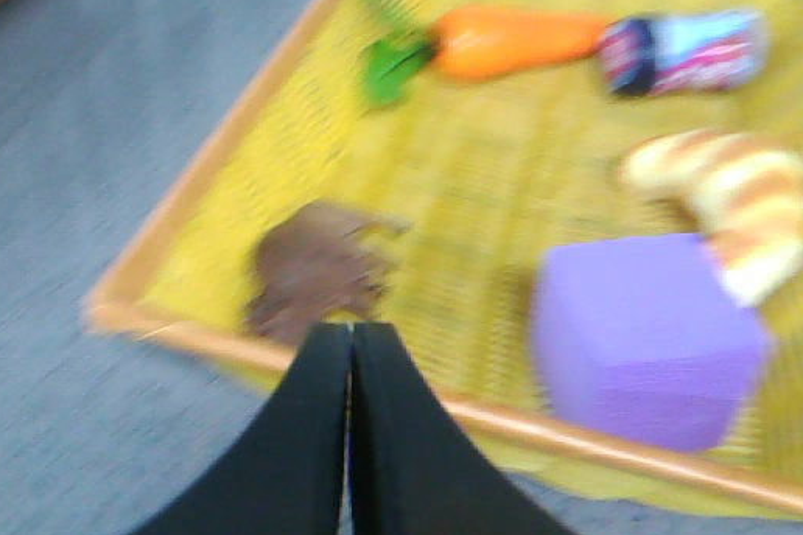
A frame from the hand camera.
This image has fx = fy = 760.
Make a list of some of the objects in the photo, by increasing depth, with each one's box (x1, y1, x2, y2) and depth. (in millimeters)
purple box: [532, 233, 772, 451]; 261 mm
brown toy: [247, 201, 409, 345]; 313 mm
blue can: [598, 9, 769, 96]; 448 mm
orange carrot: [430, 5, 613, 81]; 453 mm

